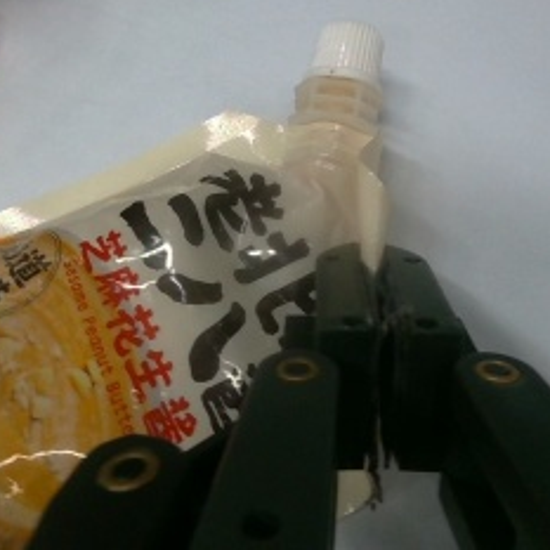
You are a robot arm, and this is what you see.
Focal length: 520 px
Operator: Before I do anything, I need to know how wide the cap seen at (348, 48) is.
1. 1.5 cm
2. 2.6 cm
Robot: 1
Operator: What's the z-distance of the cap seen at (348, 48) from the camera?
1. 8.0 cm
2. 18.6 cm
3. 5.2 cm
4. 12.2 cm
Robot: 4
